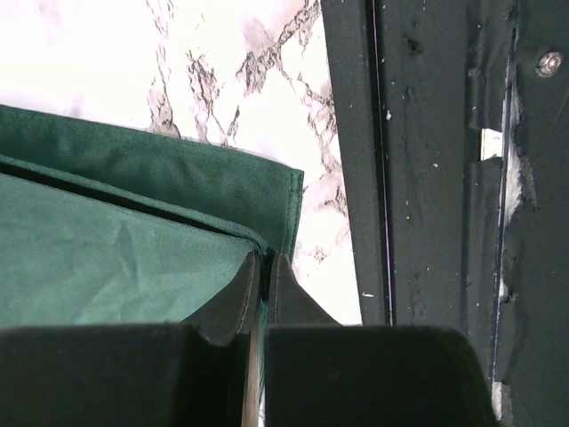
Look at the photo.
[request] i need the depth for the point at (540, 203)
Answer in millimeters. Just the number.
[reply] 184
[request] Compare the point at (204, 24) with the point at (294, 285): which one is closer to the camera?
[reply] point at (294, 285)
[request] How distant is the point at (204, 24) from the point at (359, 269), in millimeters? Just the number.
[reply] 152
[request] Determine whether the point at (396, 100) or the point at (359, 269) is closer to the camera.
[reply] point at (396, 100)
